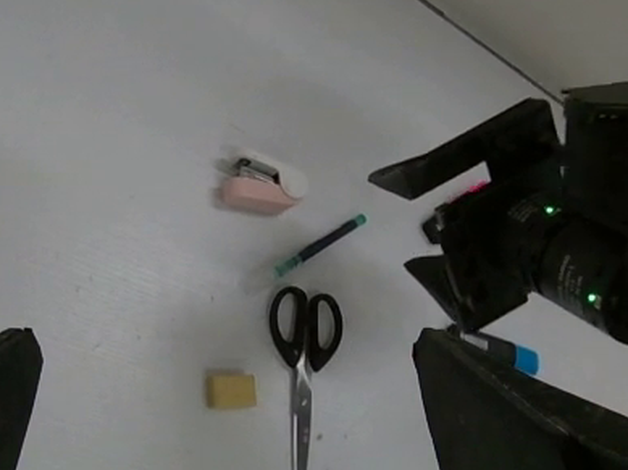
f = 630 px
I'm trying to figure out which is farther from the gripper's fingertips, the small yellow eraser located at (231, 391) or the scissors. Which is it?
the scissors

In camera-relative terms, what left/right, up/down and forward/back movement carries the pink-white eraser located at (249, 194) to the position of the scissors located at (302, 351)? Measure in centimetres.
4.0cm to the right, 11.7cm down and 0.6cm forward

